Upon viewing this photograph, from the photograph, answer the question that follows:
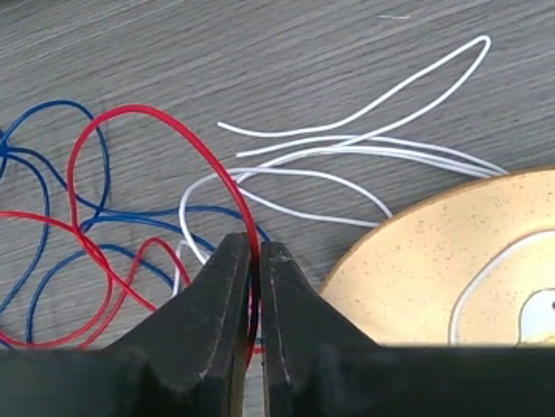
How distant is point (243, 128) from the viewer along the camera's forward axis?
0.255 m

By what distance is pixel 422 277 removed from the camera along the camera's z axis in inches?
8.59

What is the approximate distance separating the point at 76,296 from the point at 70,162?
5.9 centimetres

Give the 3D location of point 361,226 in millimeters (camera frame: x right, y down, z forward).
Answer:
(33, 7, 240)

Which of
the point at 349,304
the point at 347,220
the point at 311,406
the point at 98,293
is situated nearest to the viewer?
the point at 311,406

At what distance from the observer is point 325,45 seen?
0.821ft

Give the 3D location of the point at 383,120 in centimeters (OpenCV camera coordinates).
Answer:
(4.2, -3.5, 24.2)

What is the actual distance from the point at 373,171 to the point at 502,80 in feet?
0.198

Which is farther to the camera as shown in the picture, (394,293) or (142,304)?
(142,304)

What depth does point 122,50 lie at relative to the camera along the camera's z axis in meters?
0.272

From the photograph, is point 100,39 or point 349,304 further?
point 100,39

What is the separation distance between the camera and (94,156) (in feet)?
0.888

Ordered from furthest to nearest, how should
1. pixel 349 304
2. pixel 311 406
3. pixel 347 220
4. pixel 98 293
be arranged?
pixel 98 293, pixel 347 220, pixel 349 304, pixel 311 406

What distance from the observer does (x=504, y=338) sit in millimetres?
216

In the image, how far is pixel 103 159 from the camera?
269mm

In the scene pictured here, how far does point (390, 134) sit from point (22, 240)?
171 mm

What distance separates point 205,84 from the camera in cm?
26.1

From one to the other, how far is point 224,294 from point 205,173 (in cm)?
15.8

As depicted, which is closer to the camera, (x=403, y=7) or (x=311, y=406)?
(x=311, y=406)

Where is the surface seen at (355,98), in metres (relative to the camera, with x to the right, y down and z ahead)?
(0.031, -0.044, 0.245)

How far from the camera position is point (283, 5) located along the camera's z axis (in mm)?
256

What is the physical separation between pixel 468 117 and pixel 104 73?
15.9 cm

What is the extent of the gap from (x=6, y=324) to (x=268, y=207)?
132 millimetres
